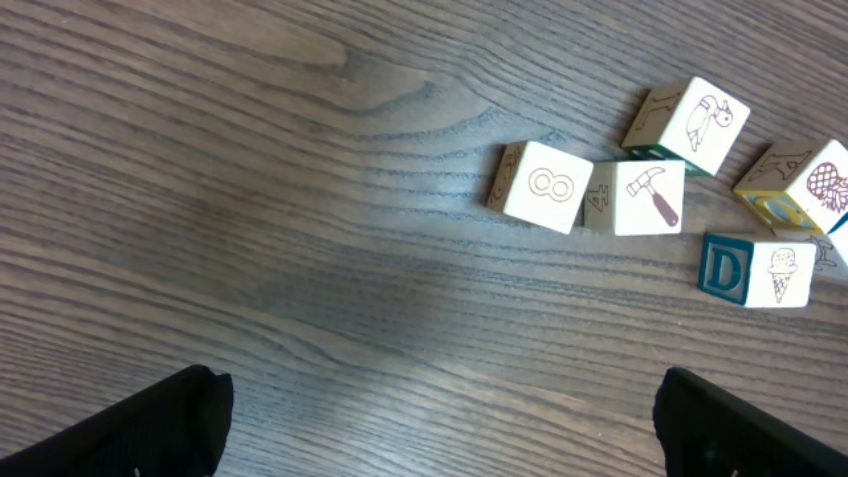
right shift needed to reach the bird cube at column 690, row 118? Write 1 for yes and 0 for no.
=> 1
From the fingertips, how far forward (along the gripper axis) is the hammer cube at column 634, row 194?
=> 9.3 centimetres
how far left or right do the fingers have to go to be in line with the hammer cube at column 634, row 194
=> Right: 8.5 centimetres
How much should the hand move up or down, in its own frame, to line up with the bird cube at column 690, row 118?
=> Up: 4.0 centimetres
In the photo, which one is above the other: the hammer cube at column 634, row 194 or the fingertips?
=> The hammer cube at column 634, row 194
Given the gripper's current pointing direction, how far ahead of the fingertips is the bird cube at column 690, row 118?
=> 10.5 centimetres
